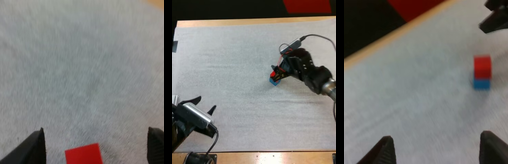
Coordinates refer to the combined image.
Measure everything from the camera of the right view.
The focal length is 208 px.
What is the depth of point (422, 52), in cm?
66.6
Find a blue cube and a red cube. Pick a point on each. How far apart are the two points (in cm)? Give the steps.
Blue cube: pixel (482, 83), depth ≈ 51.7 cm
Red cube: pixel (482, 67), depth ≈ 48.8 cm
Difference in the image plane ≈ 4.0 cm
Depth difference = 51.7 − 48.8 = 2.9 cm
Straight-line distance = √(difference in the image plane² + depth difference²) = √(4.0² + 2.9²) = 4.9 cm
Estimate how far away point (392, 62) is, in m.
0.669
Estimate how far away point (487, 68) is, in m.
0.485
